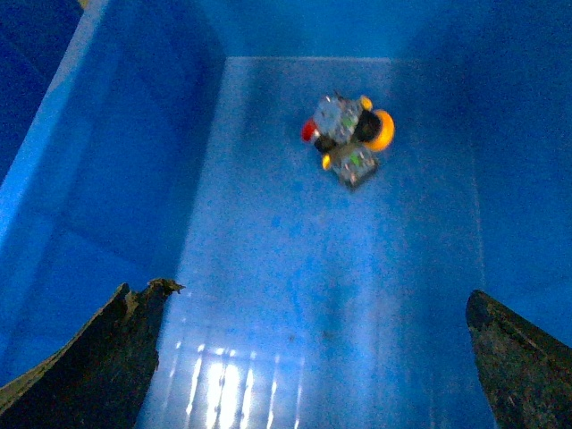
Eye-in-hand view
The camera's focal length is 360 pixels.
Depth comparison of the point at x=359, y=256 and the point at x=273, y=79: the farther is the point at x=273, y=79.
Of the point at x=43, y=280 and the point at x=190, y=342, the lower depth value goes to the point at x=43, y=280.
In camera coordinates, the point at x=177, y=225 has a depth of 342 mm.
Going straight from the point at x=43, y=280 to the point at x=190, y=342 covers 136 mm.
Measured point to point, the point at x=273, y=79 and the point at x=359, y=256 are 228 mm apart.
